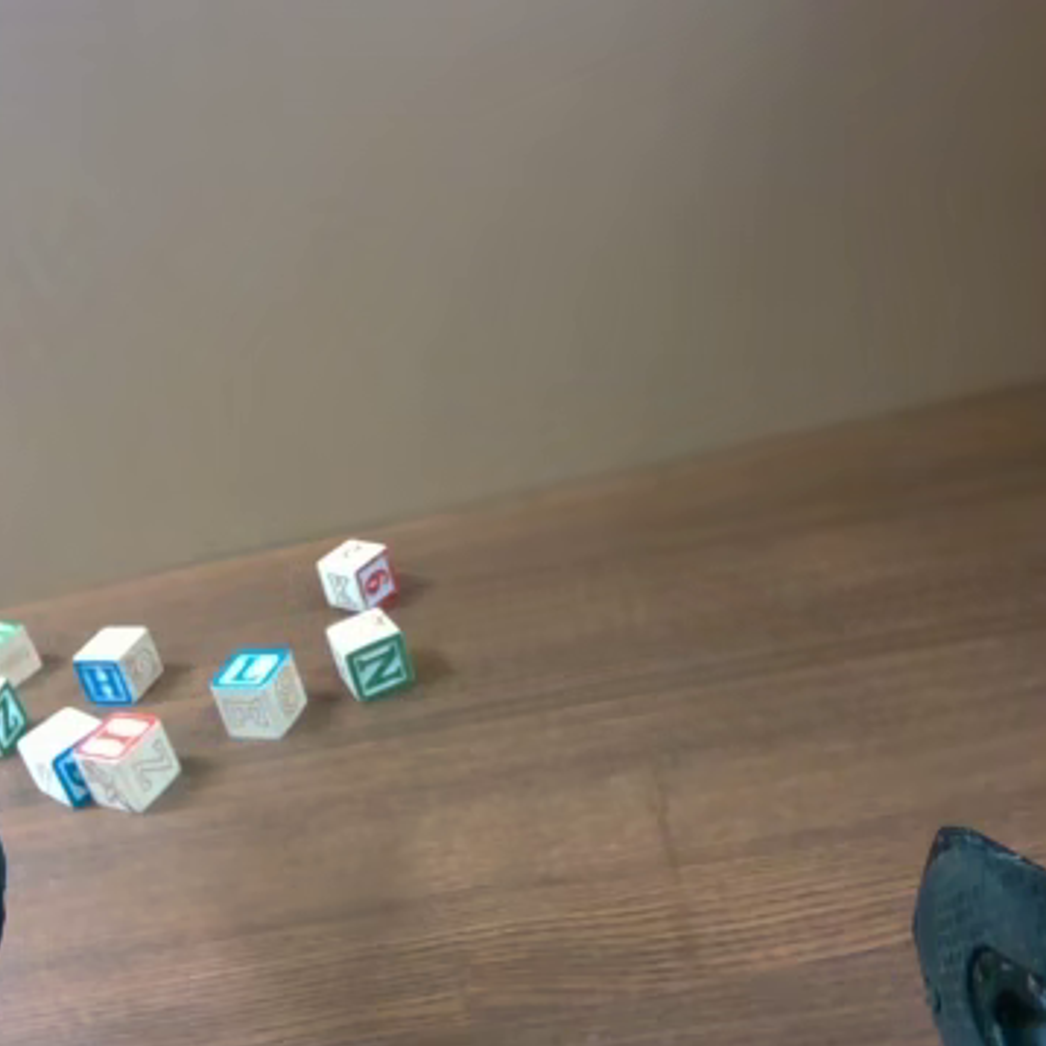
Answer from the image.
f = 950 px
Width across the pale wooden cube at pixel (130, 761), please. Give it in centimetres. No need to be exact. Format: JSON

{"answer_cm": 4}

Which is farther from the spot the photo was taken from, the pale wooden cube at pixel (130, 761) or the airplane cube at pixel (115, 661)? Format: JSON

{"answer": "airplane cube"}

